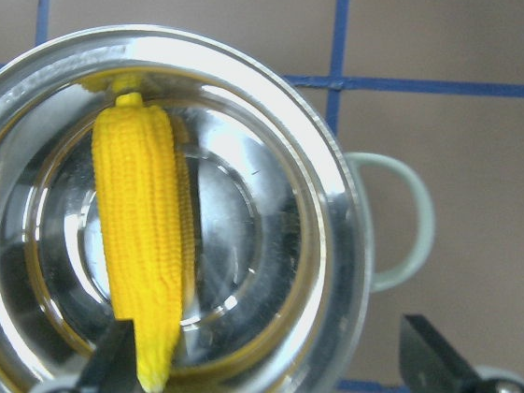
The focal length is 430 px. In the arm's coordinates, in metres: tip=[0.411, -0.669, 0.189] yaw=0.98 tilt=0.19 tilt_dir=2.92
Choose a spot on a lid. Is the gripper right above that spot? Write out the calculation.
Lid: at (21, 311)
Spot straight below the gripper: (266, 268)
Offset right in the image ~ -0.157 m
Offset up in the image ~ -0.021 m
Image right, in the arm's axes = (cos(yaw), sin(yaw)) = (cos(0.98), sin(0.98)) = (0.557, 0.830)
Image up, in the arm's axes = (-sin(yaw), cos(yaw)) = (-0.830, 0.557)
Move = offset right * image right + offset up * image up = -0.157 * (0.557, 0.830) + (-0.021) * (-0.830, 0.557) = (-0.070, -0.142) m
New position = tip + move = (0.411, -0.669) + (-0.070, -0.142) = (0.341, -0.811) m
Distance to move = sqrt((-0.070)**2 + (-0.142)**2) = 0.158 m
Lined up (within 0.02 m)? 0.158 >= 0.02, so no
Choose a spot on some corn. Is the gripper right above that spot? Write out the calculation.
Corn: at (138, 167)
Spot straight below the gripper: (266, 268)
Offset right in the image ~ -0.075 m
Offset up in the image ~ 0.067 m
Image right, in the arm's axes = (cos(yaw), sin(yaw)) = (cos(0.98), sin(0.98)) = (0.557, 0.830)
Image up, in the arm's axes = (-sin(yaw), cos(yaw)) = (-0.830, 0.557)
Move = offset right * image right + offset up * image up = -0.075 * (0.557, 0.830) + 0.067 * (-0.830, 0.557) = (-0.097, -0.025) m
New position = tip + move = (0.411, -0.669) + (-0.097, -0.025) = (0.314, -0.694) m
Distance to move = sqrt((-0.097)**2 + (-0.025)**2) = 0.100 m
Lined up (within 0.02 m)? 0.100 >= 0.02, so no
